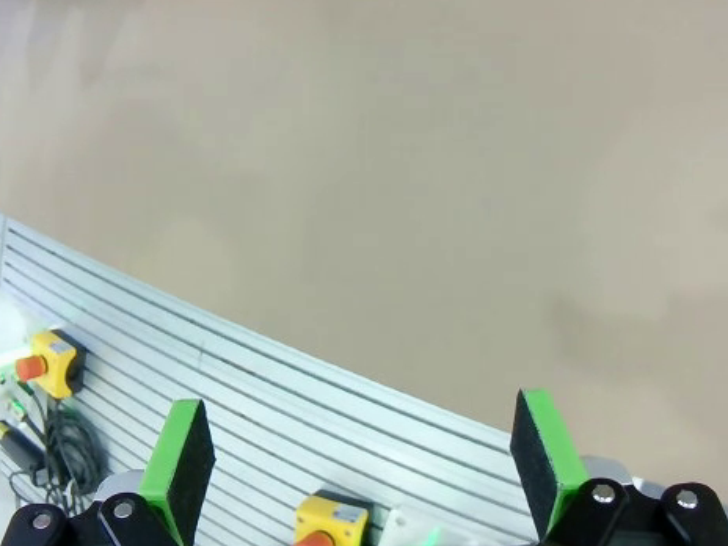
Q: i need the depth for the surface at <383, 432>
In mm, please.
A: 613 millimetres.
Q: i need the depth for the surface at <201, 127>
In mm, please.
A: 499 millimetres.
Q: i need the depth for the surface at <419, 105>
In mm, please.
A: 420 millimetres.
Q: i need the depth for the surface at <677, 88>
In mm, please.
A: 343 millimetres.
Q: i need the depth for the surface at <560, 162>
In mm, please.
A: 384 millimetres.
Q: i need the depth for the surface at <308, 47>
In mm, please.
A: 450 millimetres.
